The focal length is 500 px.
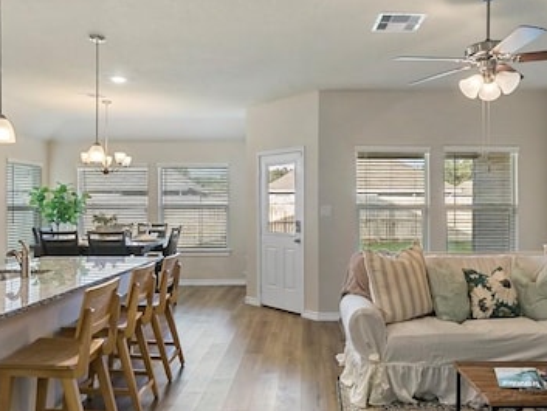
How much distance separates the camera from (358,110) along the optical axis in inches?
228

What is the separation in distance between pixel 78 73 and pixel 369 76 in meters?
2.93

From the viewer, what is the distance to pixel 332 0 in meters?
3.16

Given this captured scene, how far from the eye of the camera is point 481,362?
10.1ft

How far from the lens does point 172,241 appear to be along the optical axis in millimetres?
6421

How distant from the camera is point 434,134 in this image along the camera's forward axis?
5.78m

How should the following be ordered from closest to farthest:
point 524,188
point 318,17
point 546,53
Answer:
point 546,53 < point 318,17 < point 524,188

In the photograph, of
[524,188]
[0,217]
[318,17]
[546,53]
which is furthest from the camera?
[0,217]

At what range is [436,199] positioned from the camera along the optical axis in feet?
19.1

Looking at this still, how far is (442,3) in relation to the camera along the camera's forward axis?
317 centimetres

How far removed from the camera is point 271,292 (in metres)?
6.54

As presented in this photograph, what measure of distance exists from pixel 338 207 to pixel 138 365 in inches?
108

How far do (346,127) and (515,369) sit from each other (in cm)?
368

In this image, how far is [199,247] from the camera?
8.44m

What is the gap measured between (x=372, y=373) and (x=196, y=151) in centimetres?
582

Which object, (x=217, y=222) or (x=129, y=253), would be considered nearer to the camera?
(x=129, y=253)

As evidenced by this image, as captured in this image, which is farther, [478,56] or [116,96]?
[116,96]

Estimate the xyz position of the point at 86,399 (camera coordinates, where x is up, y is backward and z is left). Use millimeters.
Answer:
(-1344, -3671, 1292)

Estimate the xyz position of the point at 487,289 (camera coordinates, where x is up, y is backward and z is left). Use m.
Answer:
(-0.62, -3.63, -1.58)

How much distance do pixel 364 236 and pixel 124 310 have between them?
3.08 m

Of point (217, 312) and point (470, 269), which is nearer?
point (470, 269)

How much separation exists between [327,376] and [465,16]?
9.38 feet

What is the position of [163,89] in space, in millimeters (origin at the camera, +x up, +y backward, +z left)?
(1329, -5823, 1237)
